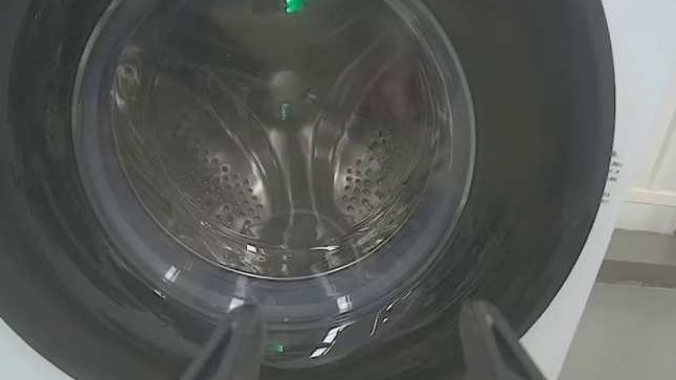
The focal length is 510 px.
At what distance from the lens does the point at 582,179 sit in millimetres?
393

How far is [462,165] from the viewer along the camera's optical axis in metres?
0.43

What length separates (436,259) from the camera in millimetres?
457

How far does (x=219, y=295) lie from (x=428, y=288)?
192 millimetres

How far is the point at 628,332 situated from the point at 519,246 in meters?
1.05

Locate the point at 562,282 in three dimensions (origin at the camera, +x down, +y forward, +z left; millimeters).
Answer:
(77, 414, -190)

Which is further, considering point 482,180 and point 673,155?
point 673,155

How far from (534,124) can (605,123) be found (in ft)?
0.17

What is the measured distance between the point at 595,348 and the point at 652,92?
962 millimetres

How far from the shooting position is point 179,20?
0.40m

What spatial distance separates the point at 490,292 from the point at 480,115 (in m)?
0.15

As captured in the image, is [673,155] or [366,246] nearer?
[366,246]

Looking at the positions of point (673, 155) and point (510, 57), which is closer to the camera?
point (510, 57)

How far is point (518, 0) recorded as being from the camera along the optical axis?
367mm

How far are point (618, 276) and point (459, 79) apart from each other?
4.401ft

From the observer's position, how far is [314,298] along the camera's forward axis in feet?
1.56

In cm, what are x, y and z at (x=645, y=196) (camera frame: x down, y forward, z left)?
(1.6, 144.2, -89.5)

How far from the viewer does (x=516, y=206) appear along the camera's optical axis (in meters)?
0.42

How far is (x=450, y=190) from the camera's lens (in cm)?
44.2

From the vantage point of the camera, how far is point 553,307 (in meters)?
0.45

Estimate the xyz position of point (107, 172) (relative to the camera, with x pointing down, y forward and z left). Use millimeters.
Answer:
(-13, 421, 184)
